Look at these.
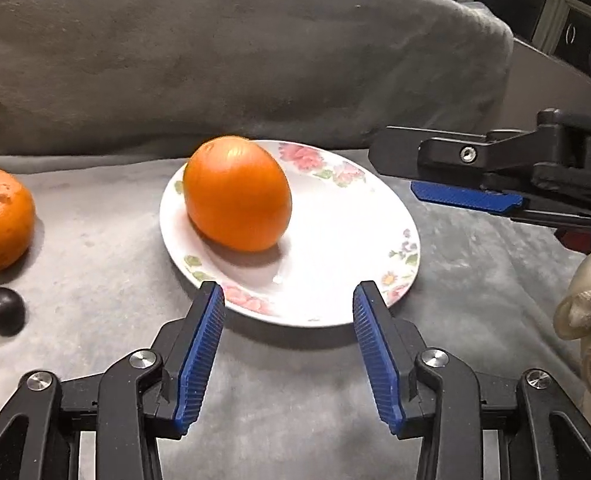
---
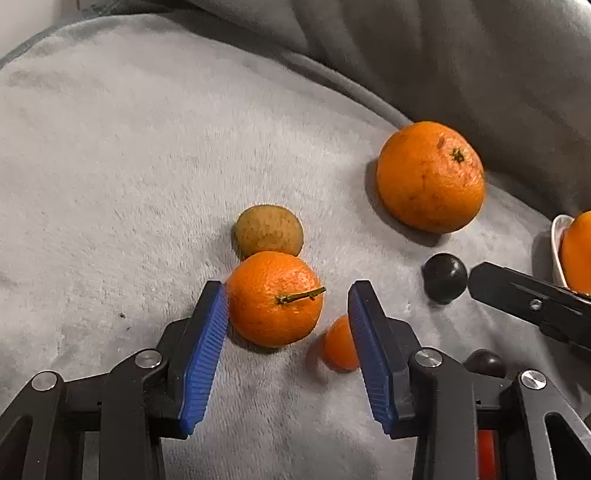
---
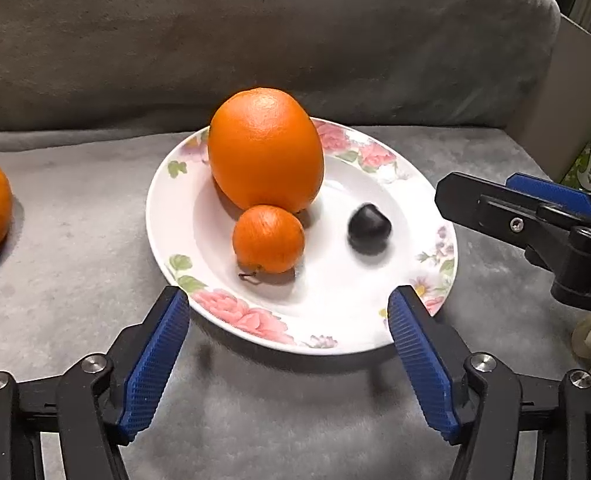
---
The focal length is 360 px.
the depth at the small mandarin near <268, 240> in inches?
7.0 inches
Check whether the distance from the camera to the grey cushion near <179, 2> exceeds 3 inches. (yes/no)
Yes
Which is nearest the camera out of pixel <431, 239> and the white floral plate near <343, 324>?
The white floral plate near <343, 324>
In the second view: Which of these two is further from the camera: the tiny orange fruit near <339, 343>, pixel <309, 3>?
Pixel <309, 3>
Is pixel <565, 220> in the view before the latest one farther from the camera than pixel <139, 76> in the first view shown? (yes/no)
Yes
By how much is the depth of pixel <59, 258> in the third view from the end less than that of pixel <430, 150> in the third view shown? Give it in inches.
4.6 inches
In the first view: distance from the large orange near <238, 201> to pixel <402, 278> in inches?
4.5 inches
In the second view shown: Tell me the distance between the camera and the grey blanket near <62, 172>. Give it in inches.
5.4 inches
